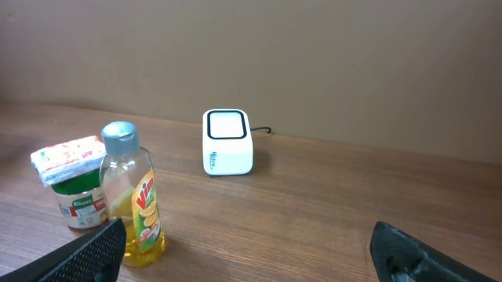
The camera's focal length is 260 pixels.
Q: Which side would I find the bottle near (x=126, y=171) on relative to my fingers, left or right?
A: left
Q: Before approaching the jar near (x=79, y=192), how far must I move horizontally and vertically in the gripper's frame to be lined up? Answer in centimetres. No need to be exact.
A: 21 cm to the left / 11 cm down
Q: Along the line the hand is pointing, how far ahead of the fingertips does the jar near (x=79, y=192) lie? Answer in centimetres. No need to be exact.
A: about 18 cm
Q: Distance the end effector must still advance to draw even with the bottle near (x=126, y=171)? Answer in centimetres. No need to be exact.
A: about 14 cm
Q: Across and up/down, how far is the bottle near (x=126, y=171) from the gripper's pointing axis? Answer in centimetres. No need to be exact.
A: 12 cm to the left / 6 cm down
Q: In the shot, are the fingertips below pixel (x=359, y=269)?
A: no
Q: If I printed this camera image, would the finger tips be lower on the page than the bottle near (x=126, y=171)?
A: yes
